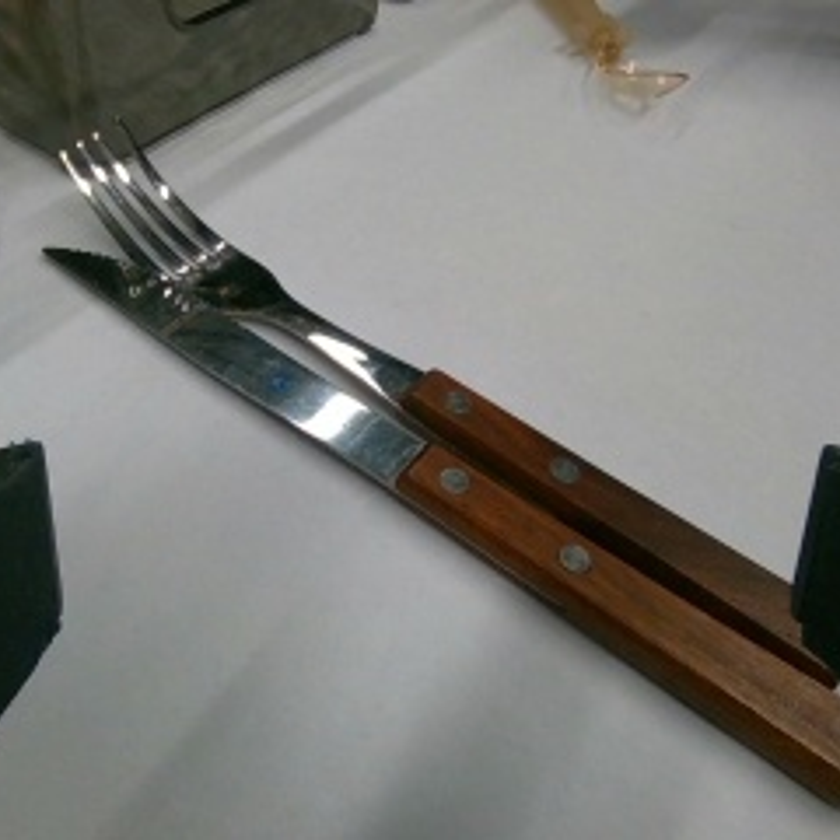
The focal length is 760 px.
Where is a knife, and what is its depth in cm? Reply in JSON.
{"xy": [813, 733], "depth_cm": 12.9}
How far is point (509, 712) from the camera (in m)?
0.135
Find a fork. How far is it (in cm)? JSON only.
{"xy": [162, 236], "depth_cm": 19.7}
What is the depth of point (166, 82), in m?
0.213
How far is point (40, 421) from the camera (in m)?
0.160
